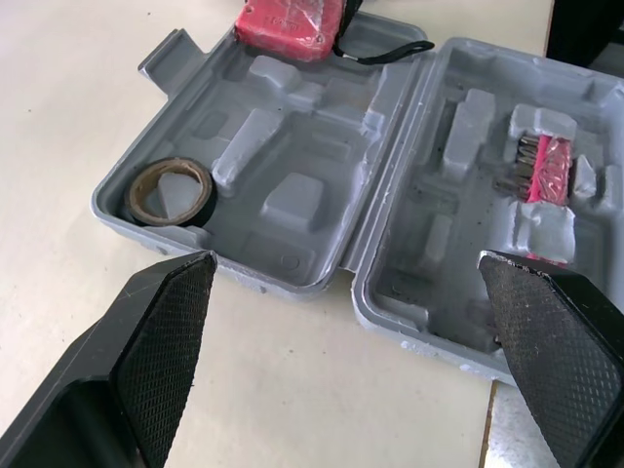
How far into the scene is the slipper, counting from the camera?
I don't see the slipper anywhere in the frame.
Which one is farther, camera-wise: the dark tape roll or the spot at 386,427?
The dark tape roll
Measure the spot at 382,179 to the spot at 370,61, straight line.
About 9.9 cm
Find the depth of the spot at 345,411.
About 15.1 cm
